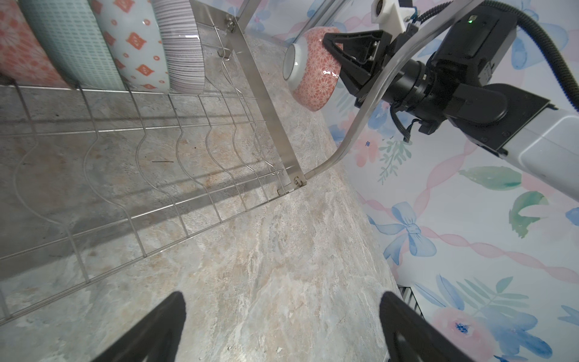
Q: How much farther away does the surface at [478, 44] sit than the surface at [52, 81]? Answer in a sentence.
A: Compared with the surface at [52, 81], the surface at [478, 44] is farther from the lens by 8.4 centimetres.
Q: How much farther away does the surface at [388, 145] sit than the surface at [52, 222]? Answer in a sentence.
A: Compared with the surface at [52, 222], the surface at [388, 145] is farther from the lens by 34.9 centimetres.
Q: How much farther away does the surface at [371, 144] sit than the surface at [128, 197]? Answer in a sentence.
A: Compared with the surface at [128, 197], the surface at [371, 144] is farther from the lens by 33.6 centimetres.
